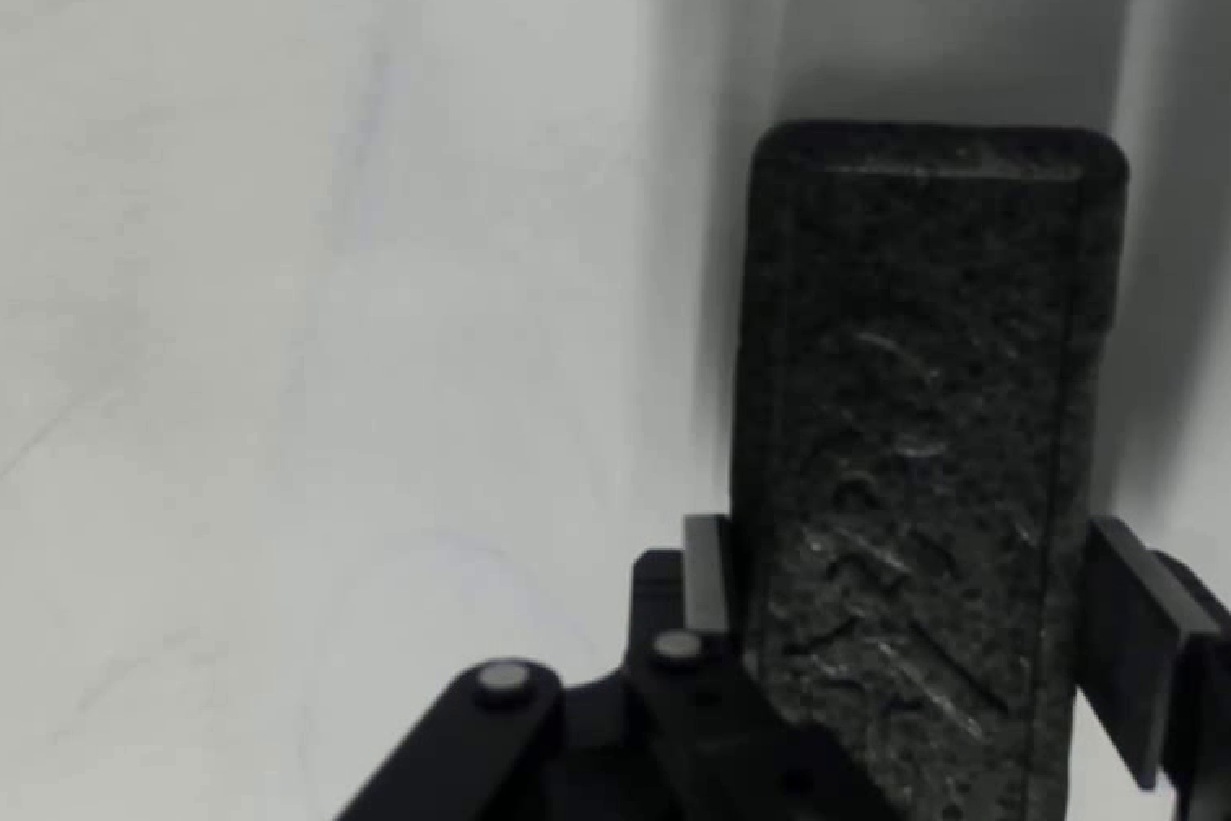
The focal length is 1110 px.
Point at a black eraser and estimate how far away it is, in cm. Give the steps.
Pixel: (926, 348)
Opposite edges: (732, 460), (1087, 485)
Span in the image = sqrt((1087 - 732)^2 + (485 - 460)^2) = 356 px
Real span: about 4.9 cm
Depth = focal length * real span / span in the image = 1110 * 4.9 / 356 = 15.3 cm
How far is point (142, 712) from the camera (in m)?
0.213
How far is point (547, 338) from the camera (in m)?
0.186
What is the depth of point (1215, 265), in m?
0.167
